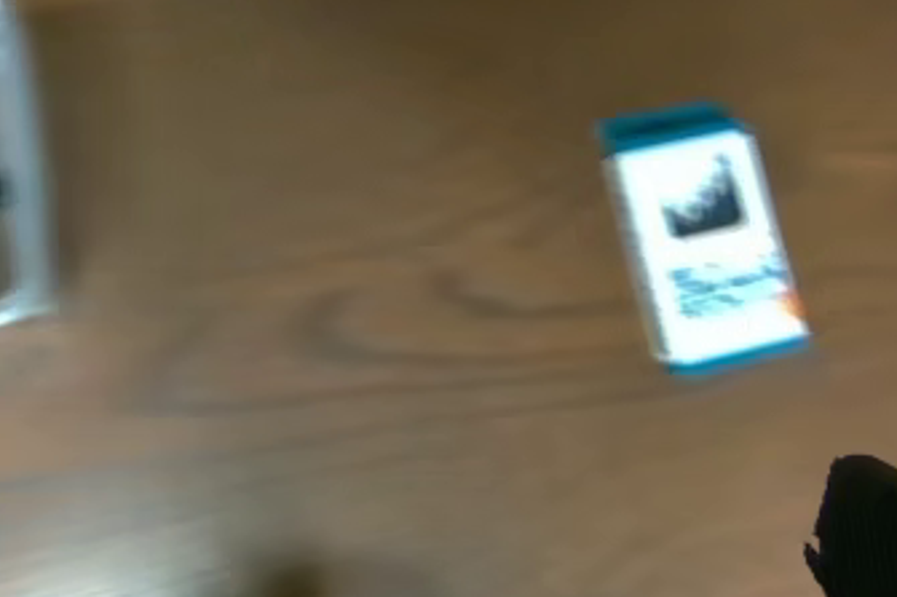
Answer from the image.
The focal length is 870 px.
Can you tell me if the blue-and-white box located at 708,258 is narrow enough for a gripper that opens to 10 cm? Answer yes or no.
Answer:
Yes.
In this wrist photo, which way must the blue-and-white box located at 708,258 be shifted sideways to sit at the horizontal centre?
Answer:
Left.
